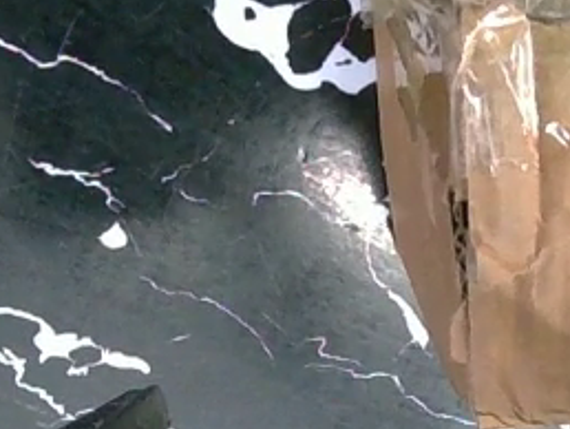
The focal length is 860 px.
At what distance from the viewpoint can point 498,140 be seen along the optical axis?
4.39 inches

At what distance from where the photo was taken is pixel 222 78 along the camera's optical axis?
0.601ft

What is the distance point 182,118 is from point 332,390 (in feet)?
0.26

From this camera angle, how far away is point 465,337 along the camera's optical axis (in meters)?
0.13

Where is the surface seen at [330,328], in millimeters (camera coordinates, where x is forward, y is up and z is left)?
(211, -28, -11)

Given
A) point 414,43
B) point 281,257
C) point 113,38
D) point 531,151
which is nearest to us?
point 531,151

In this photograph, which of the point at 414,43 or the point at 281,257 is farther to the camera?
the point at 281,257

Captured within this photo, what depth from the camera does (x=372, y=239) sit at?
7.93 inches

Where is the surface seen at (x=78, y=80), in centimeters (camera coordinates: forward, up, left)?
(18.2, 2.6, 4.0)

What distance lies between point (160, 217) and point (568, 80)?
0.356 ft

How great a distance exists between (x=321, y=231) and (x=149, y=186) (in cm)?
3.9

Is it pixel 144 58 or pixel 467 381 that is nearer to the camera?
pixel 467 381

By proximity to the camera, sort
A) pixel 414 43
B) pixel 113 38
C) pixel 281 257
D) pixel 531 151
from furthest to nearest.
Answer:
pixel 281 257 > pixel 113 38 > pixel 414 43 > pixel 531 151

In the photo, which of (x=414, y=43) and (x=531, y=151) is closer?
(x=531, y=151)

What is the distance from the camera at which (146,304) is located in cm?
20.4

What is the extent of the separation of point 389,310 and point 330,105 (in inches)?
2.14

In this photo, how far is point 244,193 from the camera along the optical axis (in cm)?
19.4

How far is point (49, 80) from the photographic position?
7.14 inches

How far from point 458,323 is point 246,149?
0.257ft

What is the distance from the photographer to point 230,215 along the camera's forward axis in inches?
7.73

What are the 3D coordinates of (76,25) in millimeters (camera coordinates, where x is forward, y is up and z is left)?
(177, 36, 39)

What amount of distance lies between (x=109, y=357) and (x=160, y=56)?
0.240 feet

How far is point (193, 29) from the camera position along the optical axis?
0.587 feet
